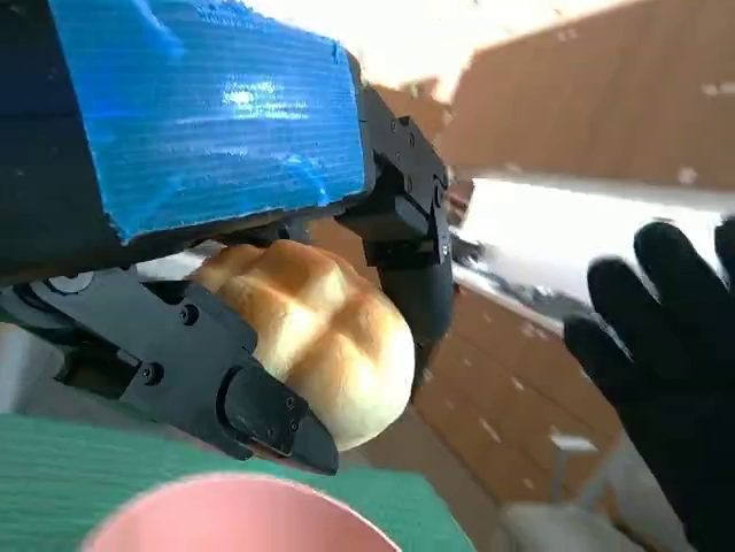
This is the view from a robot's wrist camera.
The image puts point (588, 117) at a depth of 2.17 meters.
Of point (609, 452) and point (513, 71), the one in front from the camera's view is point (609, 452).
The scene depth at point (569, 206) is 2.30 meters.
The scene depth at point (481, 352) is 2.30 meters.
